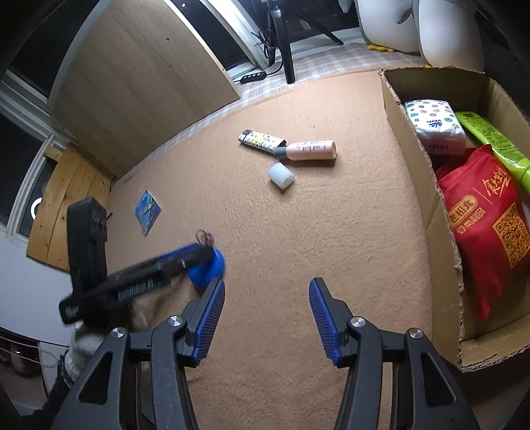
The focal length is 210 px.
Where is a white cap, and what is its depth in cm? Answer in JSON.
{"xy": [281, 175], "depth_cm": 21.6}
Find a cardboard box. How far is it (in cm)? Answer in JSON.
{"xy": [441, 212], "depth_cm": 9.0}
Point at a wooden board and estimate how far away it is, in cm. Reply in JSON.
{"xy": [139, 79], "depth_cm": 29.9}
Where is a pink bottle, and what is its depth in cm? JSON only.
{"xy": [310, 150], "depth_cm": 20.4}
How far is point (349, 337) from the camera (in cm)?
7.0
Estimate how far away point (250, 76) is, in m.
0.366
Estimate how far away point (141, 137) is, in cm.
44.8
